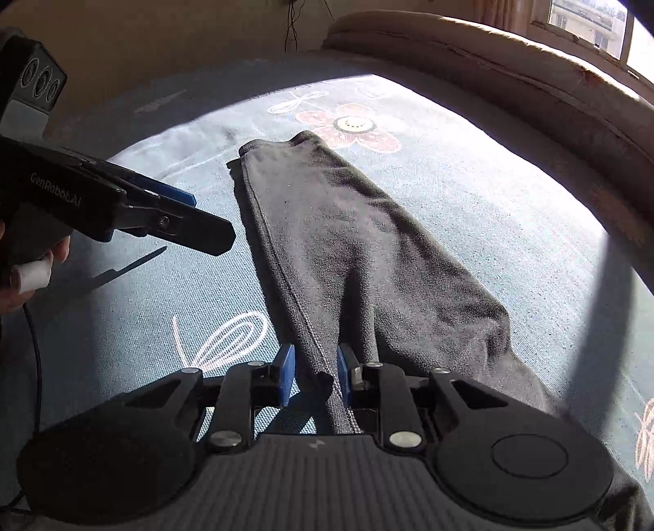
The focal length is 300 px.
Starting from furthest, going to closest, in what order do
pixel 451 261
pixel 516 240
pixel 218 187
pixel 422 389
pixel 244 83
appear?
pixel 244 83, pixel 218 187, pixel 516 240, pixel 451 261, pixel 422 389

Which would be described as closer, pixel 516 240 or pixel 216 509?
pixel 216 509

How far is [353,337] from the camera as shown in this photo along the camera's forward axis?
16.7cm

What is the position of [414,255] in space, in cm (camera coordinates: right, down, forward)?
(6.6, -1.8, 20.8)

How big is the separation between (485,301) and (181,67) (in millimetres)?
1516

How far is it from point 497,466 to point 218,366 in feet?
0.561

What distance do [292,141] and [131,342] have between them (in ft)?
0.925

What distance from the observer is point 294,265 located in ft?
0.671

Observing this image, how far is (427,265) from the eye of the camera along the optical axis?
20.2 centimetres

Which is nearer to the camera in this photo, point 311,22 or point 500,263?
point 500,263

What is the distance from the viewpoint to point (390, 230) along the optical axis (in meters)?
0.225

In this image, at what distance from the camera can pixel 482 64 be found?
55.0 cm

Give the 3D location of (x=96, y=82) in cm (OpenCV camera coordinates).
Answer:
(-97.7, -87.3, 85.5)

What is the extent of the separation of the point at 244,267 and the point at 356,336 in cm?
10.7

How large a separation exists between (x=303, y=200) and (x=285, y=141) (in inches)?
5.43

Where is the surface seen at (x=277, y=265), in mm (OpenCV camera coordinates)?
(-29, -11, 209)

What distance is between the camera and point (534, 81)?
461 mm

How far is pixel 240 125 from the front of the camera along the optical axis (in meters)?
0.386

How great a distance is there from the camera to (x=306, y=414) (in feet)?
0.466

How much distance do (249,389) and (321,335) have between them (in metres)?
0.091

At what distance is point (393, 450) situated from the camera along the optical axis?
2.17 inches

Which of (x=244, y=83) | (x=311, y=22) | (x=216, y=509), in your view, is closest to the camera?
(x=216, y=509)

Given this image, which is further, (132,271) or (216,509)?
(132,271)
